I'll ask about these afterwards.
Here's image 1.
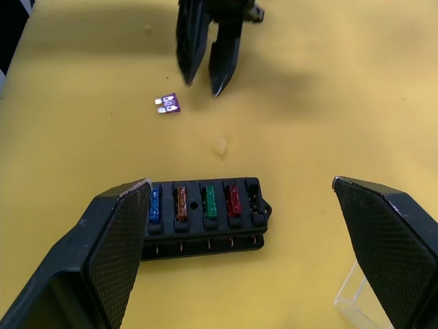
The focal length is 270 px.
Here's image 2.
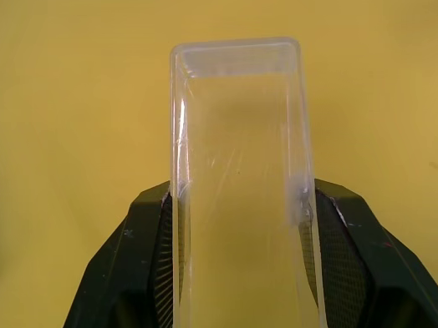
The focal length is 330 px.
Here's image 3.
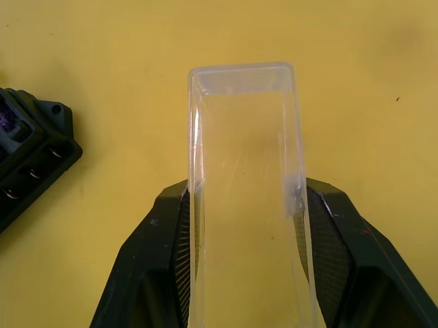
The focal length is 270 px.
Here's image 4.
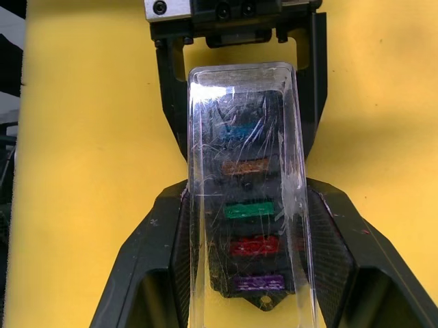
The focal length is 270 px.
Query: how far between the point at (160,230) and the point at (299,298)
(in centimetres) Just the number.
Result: 5.3
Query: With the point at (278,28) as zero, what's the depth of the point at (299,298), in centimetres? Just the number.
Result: -3.4
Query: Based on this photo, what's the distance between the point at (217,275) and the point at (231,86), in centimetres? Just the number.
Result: 6.7
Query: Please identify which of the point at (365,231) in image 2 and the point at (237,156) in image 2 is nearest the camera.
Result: point at (365,231) in image 2
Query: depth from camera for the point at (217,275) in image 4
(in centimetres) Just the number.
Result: 9.1
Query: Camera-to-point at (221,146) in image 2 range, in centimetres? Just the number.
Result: 9.9
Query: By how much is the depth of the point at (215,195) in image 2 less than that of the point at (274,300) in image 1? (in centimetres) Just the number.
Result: 7.3
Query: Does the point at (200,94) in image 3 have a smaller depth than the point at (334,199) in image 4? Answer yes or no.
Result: no
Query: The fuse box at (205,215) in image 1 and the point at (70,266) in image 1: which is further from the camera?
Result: fuse box at (205,215) in image 1
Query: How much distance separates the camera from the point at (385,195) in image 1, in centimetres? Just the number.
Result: 7.5
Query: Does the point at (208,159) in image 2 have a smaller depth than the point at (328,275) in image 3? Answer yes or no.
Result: no
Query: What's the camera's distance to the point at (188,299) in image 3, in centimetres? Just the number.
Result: 7.2
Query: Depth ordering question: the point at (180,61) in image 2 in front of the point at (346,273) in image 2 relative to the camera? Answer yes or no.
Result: no
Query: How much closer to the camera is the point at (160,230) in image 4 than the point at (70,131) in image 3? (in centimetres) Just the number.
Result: 6.8
